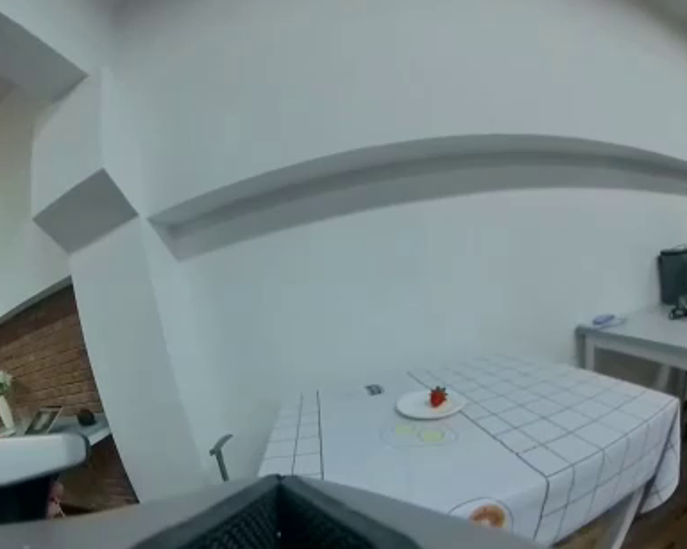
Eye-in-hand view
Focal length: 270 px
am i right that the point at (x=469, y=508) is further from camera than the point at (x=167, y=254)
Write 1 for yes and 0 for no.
0

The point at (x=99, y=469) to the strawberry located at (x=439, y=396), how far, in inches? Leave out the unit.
64.3

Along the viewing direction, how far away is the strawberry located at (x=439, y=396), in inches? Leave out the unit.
21.9

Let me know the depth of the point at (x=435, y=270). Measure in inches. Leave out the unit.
37.9

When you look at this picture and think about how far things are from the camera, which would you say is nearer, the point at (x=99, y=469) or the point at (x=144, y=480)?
point at (x=144, y=480)

